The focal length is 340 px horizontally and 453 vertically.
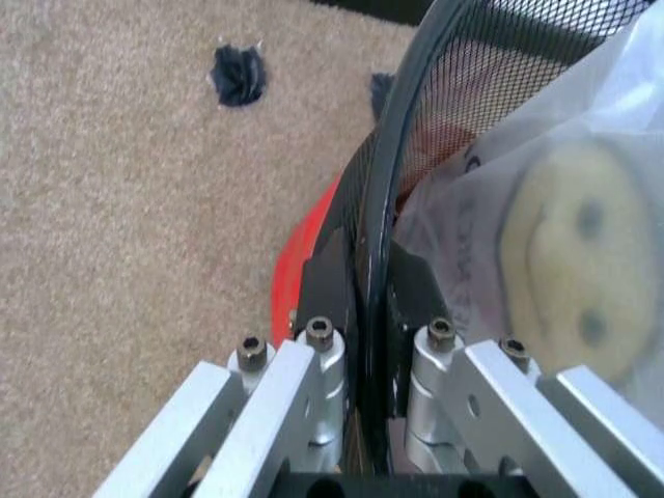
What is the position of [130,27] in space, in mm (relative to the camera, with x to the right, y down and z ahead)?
(-200, -169, 336)

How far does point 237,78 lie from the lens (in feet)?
1.206

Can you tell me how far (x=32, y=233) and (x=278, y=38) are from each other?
282 mm

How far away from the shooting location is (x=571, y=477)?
53mm

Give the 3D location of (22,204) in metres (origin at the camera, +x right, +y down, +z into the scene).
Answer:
(-0.265, -0.030, 0.289)

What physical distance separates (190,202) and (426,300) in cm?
29.4

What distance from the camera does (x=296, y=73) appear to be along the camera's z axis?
1.292 feet

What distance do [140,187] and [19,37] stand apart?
14.1cm

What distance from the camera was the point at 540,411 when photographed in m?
0.063

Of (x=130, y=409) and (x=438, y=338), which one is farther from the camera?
(x=130, y=409)

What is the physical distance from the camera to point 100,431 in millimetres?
289

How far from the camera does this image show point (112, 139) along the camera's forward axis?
0.319 meters

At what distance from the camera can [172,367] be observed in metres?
0.313

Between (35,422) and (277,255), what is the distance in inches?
8.98

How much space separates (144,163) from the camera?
326 millimetres

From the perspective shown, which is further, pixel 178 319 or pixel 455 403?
pixel 178 319

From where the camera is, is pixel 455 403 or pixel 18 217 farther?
pixel 18 217
